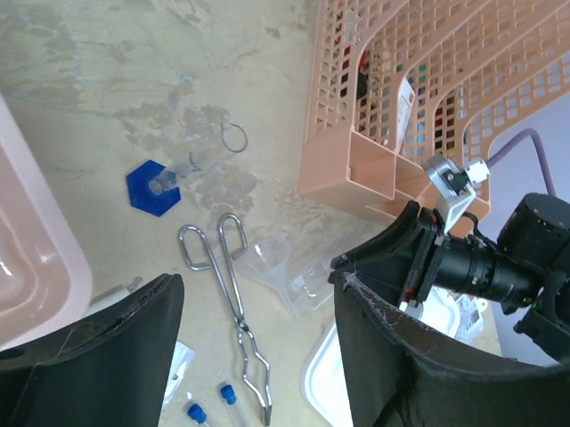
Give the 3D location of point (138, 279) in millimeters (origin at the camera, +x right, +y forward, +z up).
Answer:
(-141, 363, -64)

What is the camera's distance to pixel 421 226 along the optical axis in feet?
1.222

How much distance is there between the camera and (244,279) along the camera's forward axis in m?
0.433

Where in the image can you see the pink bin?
[28,232]

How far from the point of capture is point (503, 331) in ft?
2.506

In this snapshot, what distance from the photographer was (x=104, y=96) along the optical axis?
37.0cm

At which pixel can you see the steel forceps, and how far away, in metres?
(240, 320), 0.416 metres

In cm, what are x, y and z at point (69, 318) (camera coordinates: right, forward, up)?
(-11.5, 19.9, -5.6)

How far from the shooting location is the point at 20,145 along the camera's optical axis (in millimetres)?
198

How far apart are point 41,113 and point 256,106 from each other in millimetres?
236

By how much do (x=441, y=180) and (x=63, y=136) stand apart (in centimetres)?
35.3

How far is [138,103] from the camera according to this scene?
1.274ft

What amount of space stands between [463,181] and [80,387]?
0.365 m

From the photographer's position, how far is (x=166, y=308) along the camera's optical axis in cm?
12.4

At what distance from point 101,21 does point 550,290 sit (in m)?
0.504

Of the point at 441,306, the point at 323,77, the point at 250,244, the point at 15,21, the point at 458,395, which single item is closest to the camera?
the point at 458,395

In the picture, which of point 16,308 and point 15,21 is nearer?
point 16,308

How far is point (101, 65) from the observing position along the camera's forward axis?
37.2 cm

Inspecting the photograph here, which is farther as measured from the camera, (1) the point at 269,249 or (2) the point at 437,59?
(2) the point at 437,59
